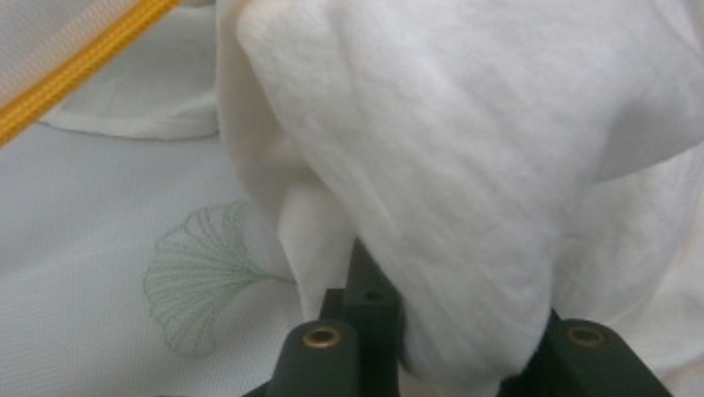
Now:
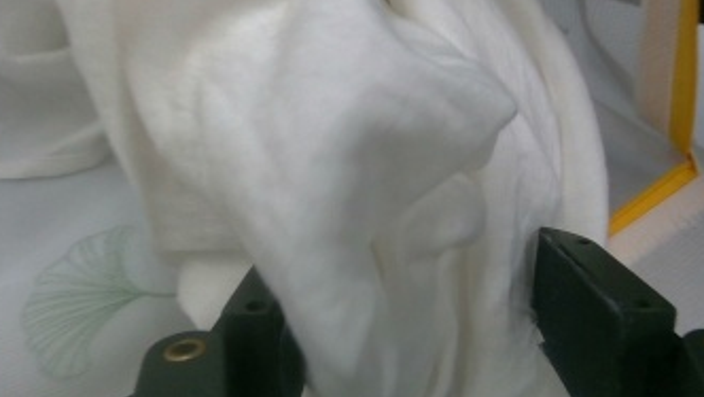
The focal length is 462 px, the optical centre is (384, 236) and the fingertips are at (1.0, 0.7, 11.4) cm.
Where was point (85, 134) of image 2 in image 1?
[207, 100]
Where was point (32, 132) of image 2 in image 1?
[152, 93]
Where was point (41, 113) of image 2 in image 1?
[165, 74]
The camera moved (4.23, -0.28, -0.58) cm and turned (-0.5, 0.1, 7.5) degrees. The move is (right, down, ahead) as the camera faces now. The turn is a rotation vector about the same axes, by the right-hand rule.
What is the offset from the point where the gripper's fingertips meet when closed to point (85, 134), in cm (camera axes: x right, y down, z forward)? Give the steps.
In image 1: (207, 100)
Lens distortion: small
Without the rotation = (207, 100) rotated by (0.5, -0.1, -7.5) degrees = (189, 120)
Parallax in x = 189 − 85 = 104 px
Pixels from centre = 189 − 384 = -195 px
Depth = (focal length × move right − pixels from centre × move ahead) ÷ parallax = (462 × 4.23 − (-195) × (-0.58)) ÷ 104 = (1954.26 − 113.1) ÷ 104 = 1841.16 ÷ 104 = 17.7 cm
Right of the camera = (x − centre x) × depth ÷ focal length = (85 − 384) × 17.7 ÷ 462 = -11.5 cm
Down from the camera = (y − centre y) × depth ÷ focal length = (134 − 236) × 17.7 ÷ 462 = -3.9 cm
Offset = (right, down, depth) − fingertips = (-11.5, -3.9, 17.7) − (1.0, 0.7, 11.4) = (-12.5, -4.6, 6.3) cm
Is that point where the fingertips would close? no
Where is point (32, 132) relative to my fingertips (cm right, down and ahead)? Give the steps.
In image 1: (152, 93)
Lens distortion: small
Without the rotation = (152, 93) rotated by (0.5, -0.1, -7.5) degrees = (133, 120)
Parallax in x = 133 − 32 = 101 px
Pixels from centre = 133 − 384 = -251 px
Depth = (focal length × move right − pixels from centre × move ahead) ÷ parallax = (462 × 4.23 − (-251) × (-0.58)) ÷ 101 = (1954.26 − 145.58) ÷ 101 = 1808.68 ÷ 101 = 17.9 cm
Right of the camera = (x − centre x) × depth ÷ focal length = (32 − 384) × 17.9 ÷ 462 = -13.6 cm
Down from the camera = (y − centre y) × depth ÷ focal length = (132 − 236) × 17.9 ÷ 462 = -4.0 cm
Offset = (right, down, depth) − fingertips = (-13.6, -4.0, 17.9) − (1.0, 0.7, 11.4) = (-14.6, -4.7, 6.5) cm
Is that point where the fingertips would close? no
